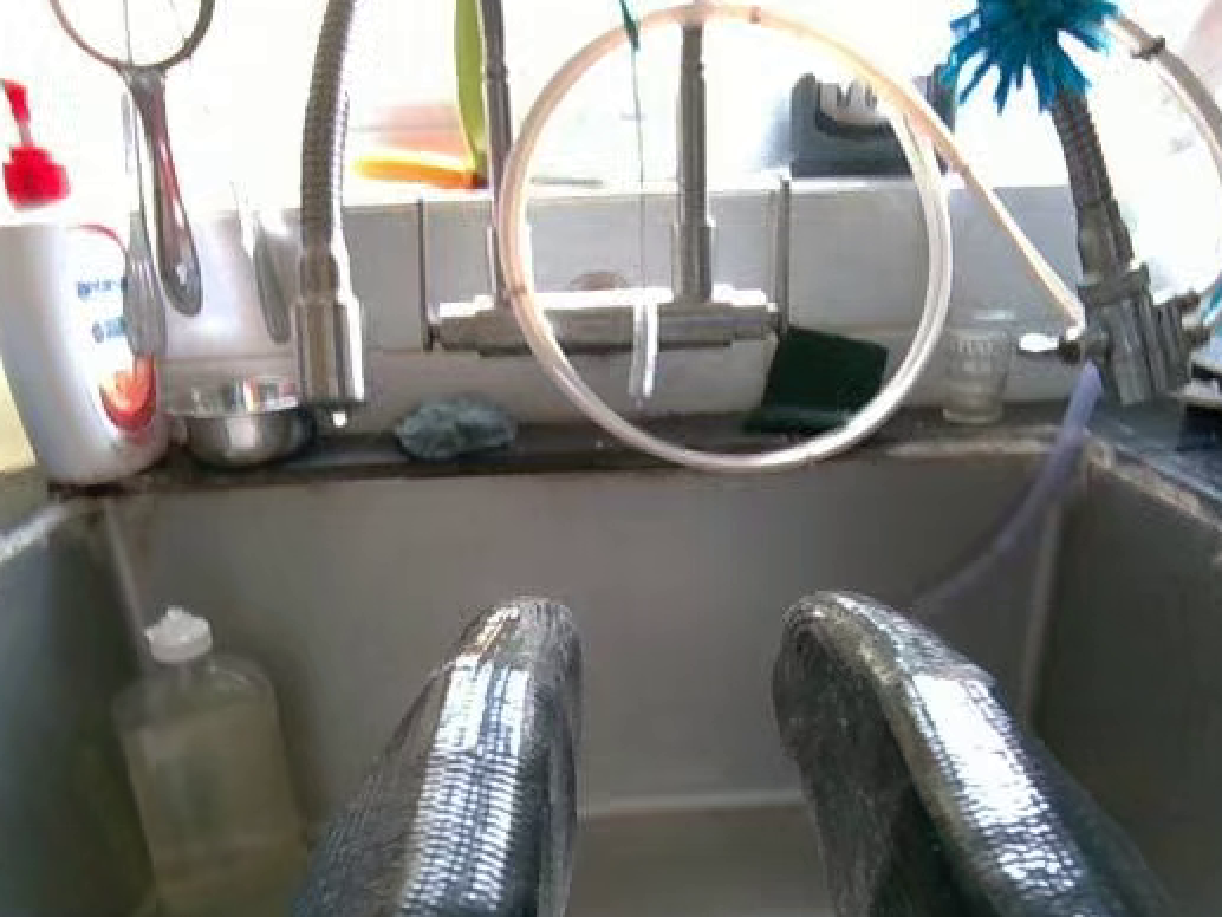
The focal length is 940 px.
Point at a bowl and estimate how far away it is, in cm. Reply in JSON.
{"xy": [239, 424], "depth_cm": 48.9}
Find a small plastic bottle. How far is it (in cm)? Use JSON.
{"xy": [197, 726], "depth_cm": 48.1}
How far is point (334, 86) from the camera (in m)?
0.314
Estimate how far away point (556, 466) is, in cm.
49.9
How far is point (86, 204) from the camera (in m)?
0.466
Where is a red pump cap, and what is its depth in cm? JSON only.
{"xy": [34, 178], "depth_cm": 44.9}
